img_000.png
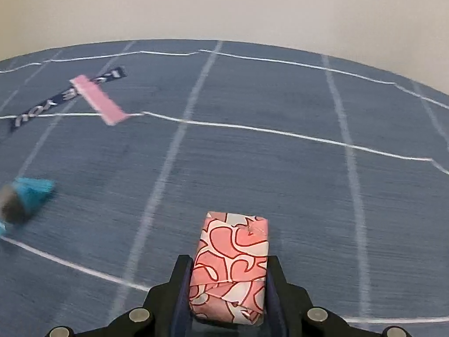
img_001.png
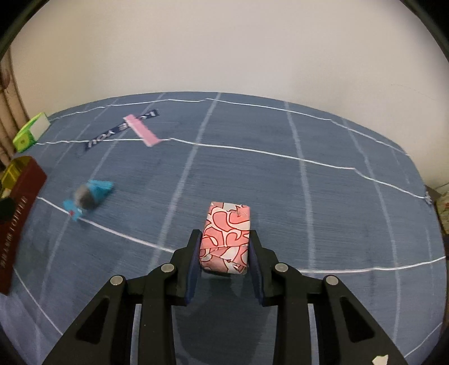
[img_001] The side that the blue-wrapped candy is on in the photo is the left.
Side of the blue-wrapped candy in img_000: left.
